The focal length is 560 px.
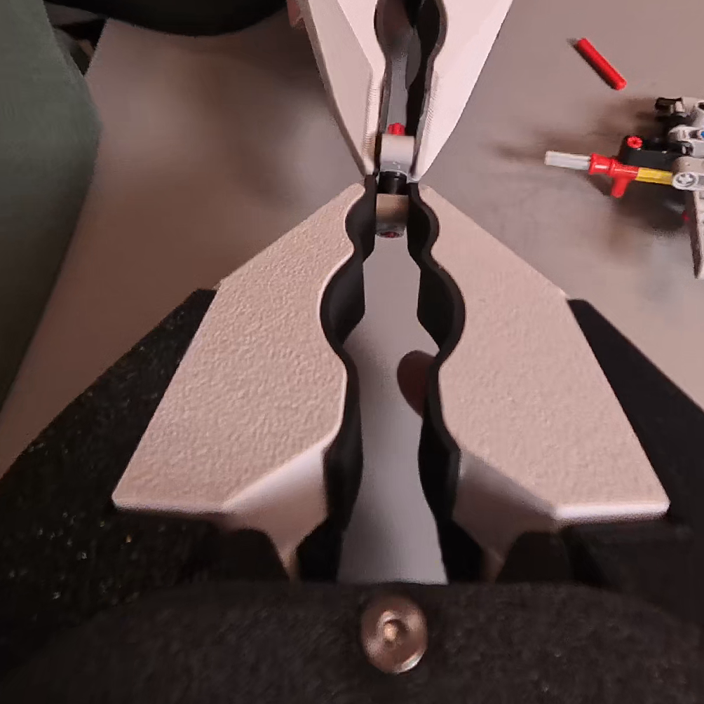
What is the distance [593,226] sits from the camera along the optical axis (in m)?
0.190

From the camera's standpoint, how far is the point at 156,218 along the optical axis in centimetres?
22.0

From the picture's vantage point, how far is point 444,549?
0.167m

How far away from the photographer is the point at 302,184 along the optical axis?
0.708 ft

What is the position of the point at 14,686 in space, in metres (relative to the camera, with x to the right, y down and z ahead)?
(-0.027, 0.026, 0.056)

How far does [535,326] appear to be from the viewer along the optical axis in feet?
0.285

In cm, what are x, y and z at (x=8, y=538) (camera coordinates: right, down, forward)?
(-3.6, 1.8, 6.9)

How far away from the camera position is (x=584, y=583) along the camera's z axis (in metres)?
0.065

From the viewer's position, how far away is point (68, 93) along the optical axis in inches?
8.90

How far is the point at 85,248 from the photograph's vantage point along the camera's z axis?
220 mm

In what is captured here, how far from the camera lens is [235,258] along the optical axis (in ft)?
0.685
